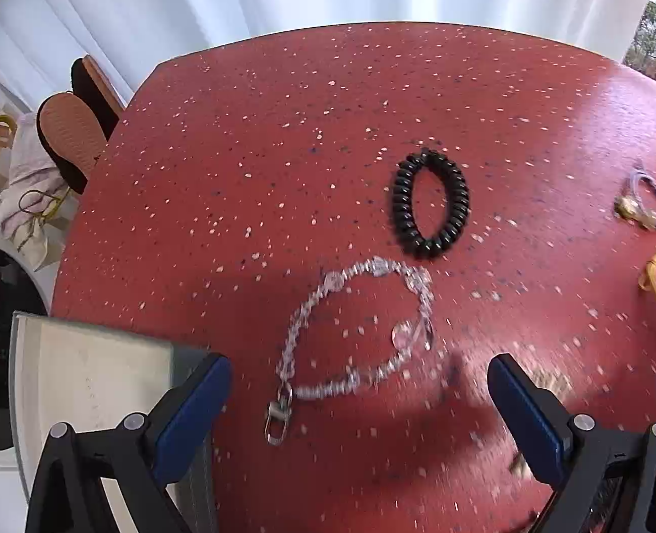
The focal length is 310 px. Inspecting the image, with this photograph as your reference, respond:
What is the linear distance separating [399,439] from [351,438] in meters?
0.022

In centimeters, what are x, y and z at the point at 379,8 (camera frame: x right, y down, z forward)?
(5.6, -33.3, 29.6)

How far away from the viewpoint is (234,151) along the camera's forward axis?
0.199 m

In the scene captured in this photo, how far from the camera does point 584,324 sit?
0.394 feet

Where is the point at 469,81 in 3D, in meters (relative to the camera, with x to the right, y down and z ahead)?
(0.101, -0.139, 0.185)

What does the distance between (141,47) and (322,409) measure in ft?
1.863

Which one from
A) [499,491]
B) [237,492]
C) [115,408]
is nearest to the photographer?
[499,491]

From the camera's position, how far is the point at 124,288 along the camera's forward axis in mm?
181

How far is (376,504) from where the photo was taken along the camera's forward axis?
115mm

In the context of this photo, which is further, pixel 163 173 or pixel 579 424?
pixel 163 173

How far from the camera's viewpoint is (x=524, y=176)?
0.153 meters

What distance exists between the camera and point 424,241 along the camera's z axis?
145 millimetres

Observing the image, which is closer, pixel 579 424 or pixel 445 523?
pixel 579 424

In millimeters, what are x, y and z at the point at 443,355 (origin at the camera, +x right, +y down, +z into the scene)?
(53, 42, 133)

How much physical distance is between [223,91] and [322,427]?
0.861 ft

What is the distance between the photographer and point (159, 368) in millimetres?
154

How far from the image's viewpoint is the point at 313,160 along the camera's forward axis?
18.2 cm

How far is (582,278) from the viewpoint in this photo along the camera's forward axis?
5.02 inches

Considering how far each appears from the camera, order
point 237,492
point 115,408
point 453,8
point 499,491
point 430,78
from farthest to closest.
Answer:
point 453,8
point 430,78
point 115,408
point 237,492
point 499,491

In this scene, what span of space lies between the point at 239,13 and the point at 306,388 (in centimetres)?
44.8

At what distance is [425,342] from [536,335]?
0.057 metres

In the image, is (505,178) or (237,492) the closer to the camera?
(237,492)

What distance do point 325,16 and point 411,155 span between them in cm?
32.1
